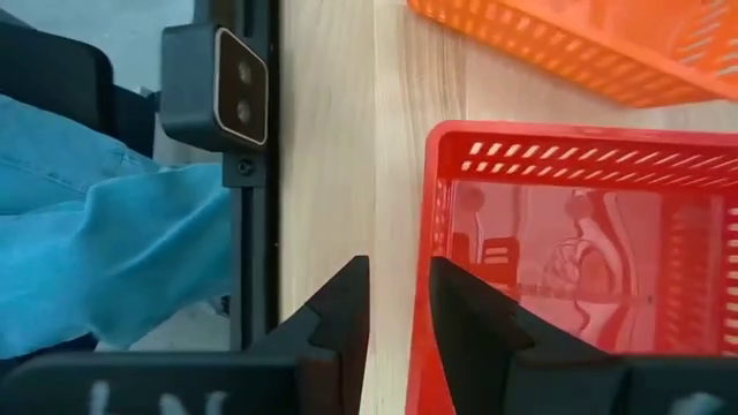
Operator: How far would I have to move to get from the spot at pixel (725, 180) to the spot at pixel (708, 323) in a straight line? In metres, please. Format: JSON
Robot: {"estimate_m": 0.071}
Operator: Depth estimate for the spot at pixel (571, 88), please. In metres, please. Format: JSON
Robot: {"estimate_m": 0.190}
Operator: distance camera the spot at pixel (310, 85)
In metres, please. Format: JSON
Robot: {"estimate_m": 0.206}
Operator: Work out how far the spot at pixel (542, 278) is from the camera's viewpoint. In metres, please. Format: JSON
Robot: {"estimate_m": 0.188}
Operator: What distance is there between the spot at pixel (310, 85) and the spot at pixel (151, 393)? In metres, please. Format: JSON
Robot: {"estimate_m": 0.192}
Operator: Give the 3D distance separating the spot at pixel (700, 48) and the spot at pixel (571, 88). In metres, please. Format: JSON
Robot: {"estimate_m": 0.051}
